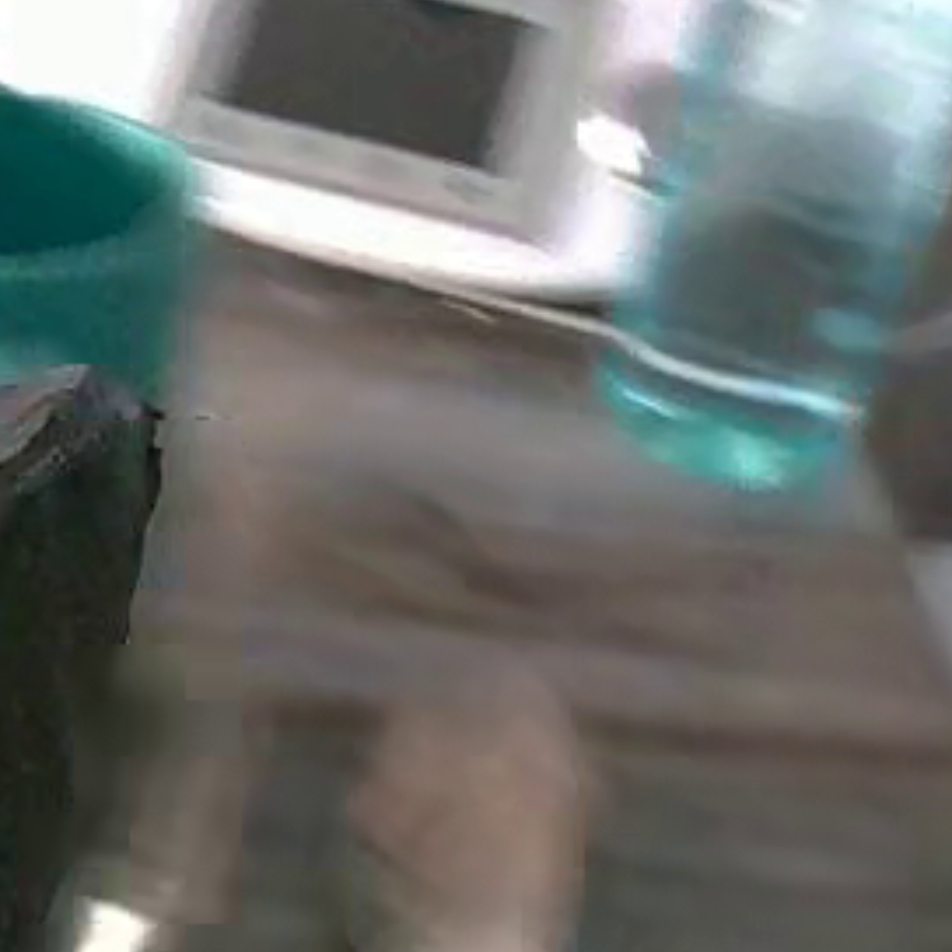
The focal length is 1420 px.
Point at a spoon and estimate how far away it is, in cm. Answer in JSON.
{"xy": [470, 810], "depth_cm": 23.7}
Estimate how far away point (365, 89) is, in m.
0.429
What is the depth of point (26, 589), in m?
0.075
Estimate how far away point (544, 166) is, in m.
0.422
